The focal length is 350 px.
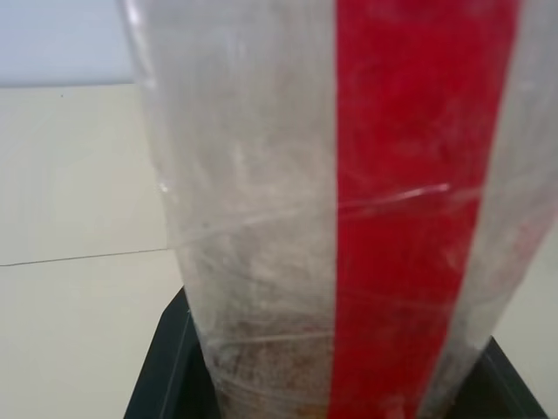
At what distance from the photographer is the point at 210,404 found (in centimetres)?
6.6

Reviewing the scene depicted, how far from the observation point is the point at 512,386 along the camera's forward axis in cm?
6.1

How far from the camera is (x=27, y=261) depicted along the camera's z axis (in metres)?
0.21

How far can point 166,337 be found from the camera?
0.214 feet

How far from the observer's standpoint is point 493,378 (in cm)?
6.3

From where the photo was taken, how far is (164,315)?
7.0 centimetres

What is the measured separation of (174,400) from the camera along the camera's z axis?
0.06 meters

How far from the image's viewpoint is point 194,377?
6.2 centimetres

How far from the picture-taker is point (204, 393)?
6.4 centimetres
